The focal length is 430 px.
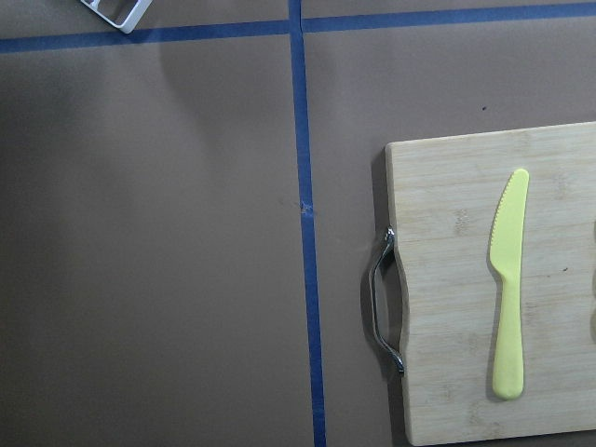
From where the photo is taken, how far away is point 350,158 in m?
0.324

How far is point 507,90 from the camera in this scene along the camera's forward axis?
1.049 feet

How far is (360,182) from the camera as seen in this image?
0.326m

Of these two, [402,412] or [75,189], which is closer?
[75,189]

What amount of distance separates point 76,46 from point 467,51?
11.20 inches

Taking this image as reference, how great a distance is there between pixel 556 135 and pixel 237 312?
269 millimetres

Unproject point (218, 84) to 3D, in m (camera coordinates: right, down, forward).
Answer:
(-0.059, -0.104, 0.318)

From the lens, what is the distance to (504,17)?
314 millimetres

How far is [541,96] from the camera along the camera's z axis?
0.320 metres

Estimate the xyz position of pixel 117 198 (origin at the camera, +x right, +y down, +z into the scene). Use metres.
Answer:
(-0.135, -0.020, 0.325)

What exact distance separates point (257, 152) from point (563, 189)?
8.89 inches

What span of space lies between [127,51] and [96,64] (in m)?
0.024

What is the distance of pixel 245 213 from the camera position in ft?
1.076

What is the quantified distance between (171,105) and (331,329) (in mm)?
208

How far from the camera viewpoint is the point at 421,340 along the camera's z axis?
12.89 inches

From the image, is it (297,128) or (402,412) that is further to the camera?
(402,412)

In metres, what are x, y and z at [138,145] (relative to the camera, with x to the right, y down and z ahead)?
(-0.119, -0.060, 0.321)

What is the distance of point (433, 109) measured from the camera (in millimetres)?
321

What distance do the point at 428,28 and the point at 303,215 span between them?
0.164m

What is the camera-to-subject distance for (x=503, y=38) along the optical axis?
0.316 meters
